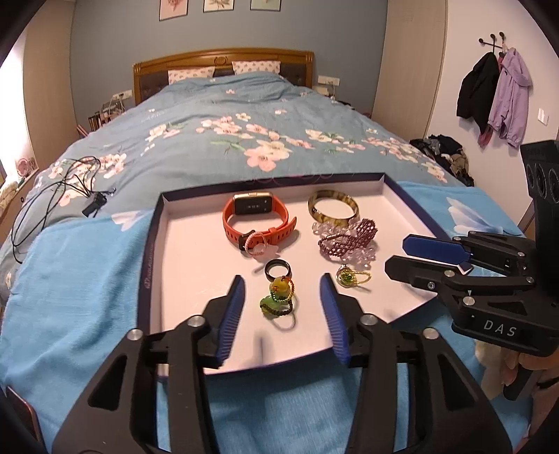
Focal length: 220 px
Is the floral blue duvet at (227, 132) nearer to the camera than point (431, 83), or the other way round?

the floral blue duvet at (227, 132)

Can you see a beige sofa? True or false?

false

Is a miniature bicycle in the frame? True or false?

false

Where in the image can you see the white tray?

(196, 251)

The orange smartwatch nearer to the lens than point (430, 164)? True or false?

true

